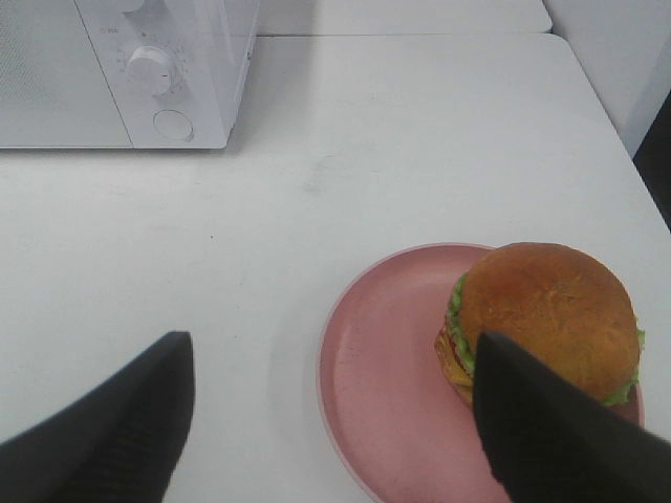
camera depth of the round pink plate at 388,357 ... 38 centimeters.
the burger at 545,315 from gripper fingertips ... 20 centimeters.
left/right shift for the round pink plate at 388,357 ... 4 centimeters right.
